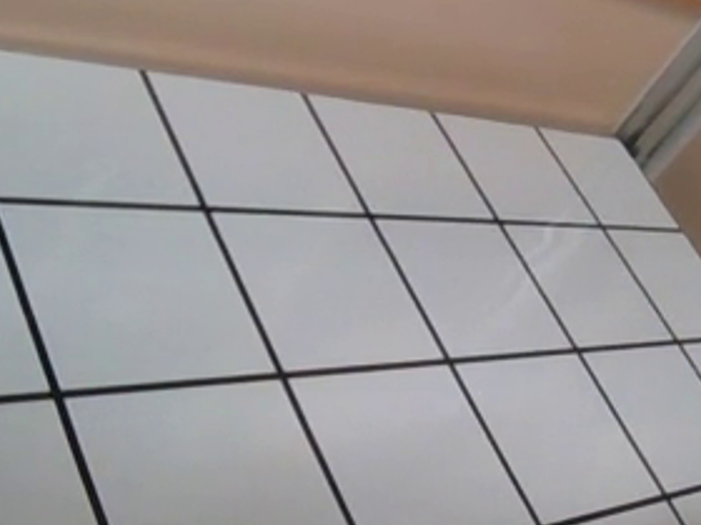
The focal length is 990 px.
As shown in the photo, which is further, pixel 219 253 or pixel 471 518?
pixel 219 253

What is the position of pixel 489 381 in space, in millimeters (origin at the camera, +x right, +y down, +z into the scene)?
(72, 62, 508)

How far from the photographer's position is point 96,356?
0.407m

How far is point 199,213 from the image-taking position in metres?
0.494

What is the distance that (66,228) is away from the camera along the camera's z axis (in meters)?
0.448

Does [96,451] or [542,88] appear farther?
[542,88]

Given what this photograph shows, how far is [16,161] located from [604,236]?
38.0 centimetres

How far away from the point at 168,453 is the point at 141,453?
11 millimetres

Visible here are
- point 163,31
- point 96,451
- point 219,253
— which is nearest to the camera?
point 96,451

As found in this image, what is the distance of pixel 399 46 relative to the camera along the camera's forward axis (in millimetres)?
656

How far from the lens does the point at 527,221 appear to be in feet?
2.078

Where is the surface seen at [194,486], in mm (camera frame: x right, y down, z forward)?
(-60, 87, 384)

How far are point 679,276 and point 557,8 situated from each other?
0.202 metres

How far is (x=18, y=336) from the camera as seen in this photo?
1.304ft

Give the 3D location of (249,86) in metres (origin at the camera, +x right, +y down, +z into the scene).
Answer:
(-0.055, -0.097, 0.585)

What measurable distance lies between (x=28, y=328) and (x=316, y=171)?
208mm

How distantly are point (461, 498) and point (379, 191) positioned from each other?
0.203 metres

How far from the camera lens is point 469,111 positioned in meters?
0.716

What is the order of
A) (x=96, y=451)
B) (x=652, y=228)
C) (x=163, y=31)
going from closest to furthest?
1. (x=96, y=451)
2. (x=163, y=31)
3. (x=652, y=228)

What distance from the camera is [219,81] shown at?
1.954 ft

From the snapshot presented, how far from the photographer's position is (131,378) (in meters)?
0.407

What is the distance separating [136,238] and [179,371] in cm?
7.3

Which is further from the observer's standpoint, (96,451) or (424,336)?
(424,336)
